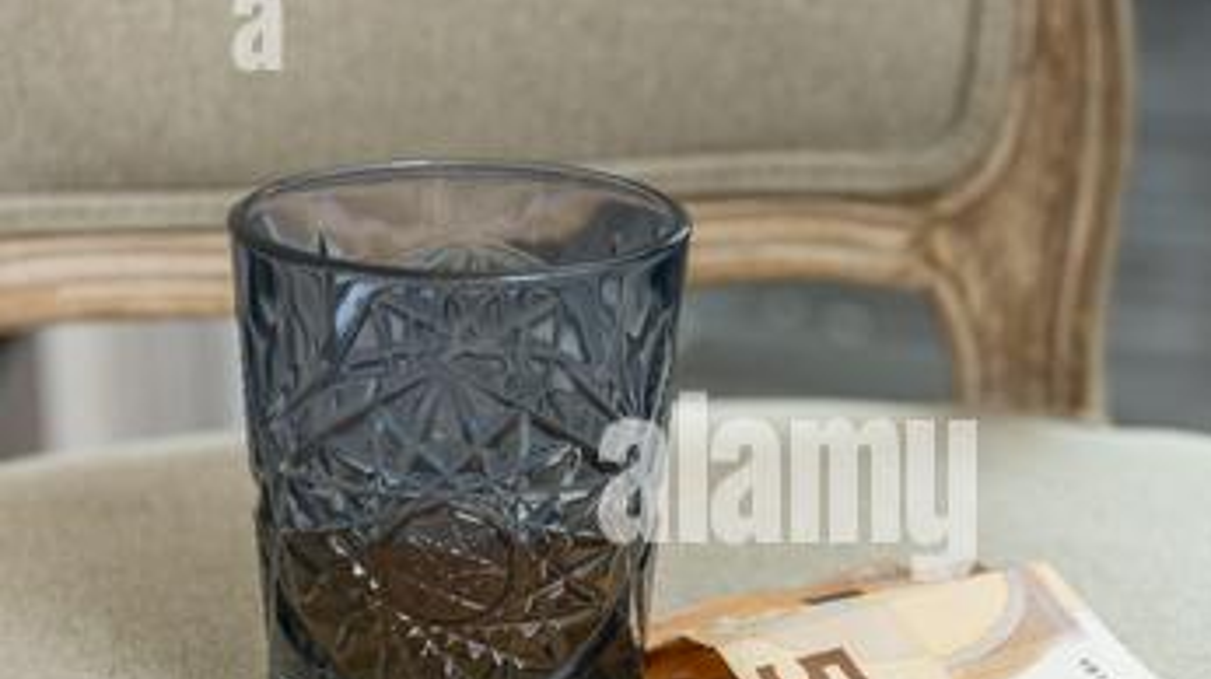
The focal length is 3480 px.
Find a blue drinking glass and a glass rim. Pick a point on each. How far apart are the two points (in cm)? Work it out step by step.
Blue drinking glass: at (449, 456), depth: about 64.7 cm
Glass rim: at (456, 169), depth: about 69.5 cm
Gap across the image: about 5.8 cm
Depth gap = 69.5 - 64.7 = 4.8 cm
Distance = sqrt(gap across the image^2 + depth gap^2) = sqrt(5.8^2 + 4.8^2) = 7.5 cm
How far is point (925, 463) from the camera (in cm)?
81.5
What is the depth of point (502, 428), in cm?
64.7
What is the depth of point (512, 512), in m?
0.653
